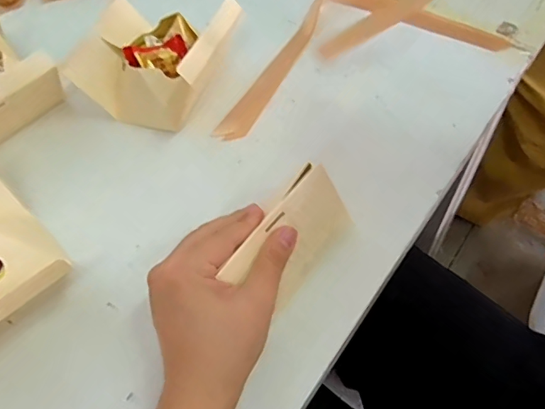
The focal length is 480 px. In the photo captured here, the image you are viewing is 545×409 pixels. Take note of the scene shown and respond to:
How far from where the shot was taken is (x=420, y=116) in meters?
0.516

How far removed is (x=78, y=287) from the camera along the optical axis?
0.430 m

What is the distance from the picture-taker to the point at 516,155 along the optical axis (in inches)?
38.98

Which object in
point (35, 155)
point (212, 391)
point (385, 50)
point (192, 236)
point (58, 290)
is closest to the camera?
point (212, 391)

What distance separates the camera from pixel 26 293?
0.358 metres

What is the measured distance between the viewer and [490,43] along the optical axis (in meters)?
0.562

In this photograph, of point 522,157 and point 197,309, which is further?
point 522,157

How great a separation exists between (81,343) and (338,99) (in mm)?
346

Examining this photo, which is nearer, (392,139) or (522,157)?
(392,139)

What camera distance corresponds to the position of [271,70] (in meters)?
0.572

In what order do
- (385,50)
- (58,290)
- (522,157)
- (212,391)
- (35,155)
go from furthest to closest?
(522,157)
(385,50)
(35,155)
(58,290)
(212,391)

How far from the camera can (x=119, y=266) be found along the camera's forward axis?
44.0cm

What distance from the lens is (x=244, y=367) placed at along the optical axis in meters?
0.326

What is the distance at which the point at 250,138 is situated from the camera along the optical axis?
51.3 centimetres

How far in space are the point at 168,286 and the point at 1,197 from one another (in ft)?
0.738

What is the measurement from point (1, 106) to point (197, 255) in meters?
0.272

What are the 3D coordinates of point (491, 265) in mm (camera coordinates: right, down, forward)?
(550, 152, 1155)

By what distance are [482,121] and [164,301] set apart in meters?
0.366

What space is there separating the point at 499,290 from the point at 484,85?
2.523 feet

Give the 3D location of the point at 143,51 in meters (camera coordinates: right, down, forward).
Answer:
(-0.128, -0.155, 0.507)

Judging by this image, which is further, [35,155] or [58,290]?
[35,155]

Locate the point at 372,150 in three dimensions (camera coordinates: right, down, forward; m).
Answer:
(0.109, -0.058, 0.510)

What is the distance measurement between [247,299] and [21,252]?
20.3cm
